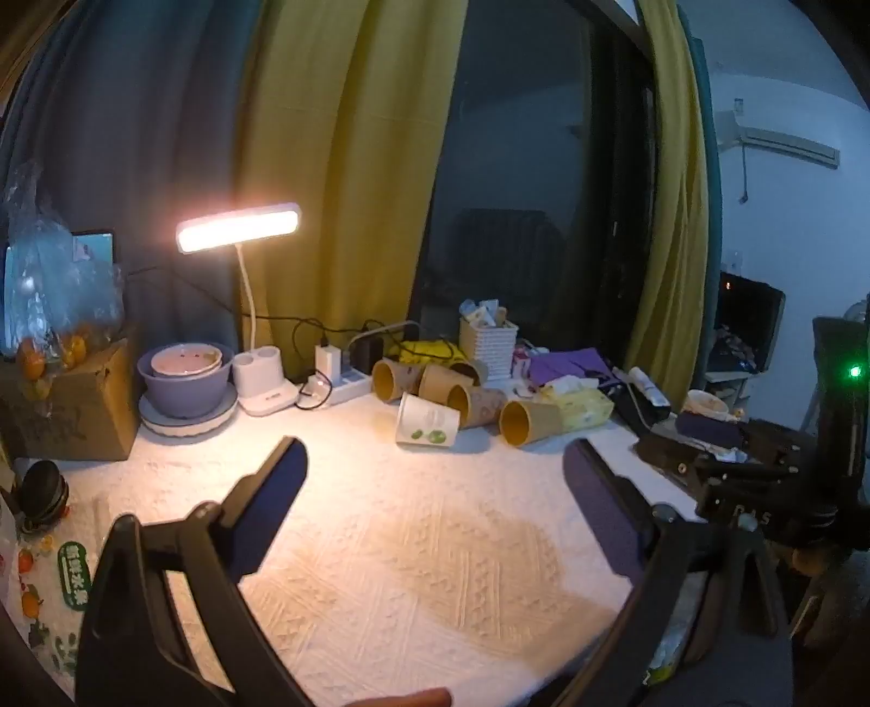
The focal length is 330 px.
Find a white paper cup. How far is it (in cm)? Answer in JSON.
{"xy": [424, 423], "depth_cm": 42.6}
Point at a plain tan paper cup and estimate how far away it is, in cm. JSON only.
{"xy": [478, 406], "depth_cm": 48.8}
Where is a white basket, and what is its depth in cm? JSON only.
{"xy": [490, 345], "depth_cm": 66.6}
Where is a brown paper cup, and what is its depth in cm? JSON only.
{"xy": [523, 421], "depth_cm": 48.3}
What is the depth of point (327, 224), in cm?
51.4
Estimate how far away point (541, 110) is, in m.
0.873
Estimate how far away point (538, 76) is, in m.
0.819
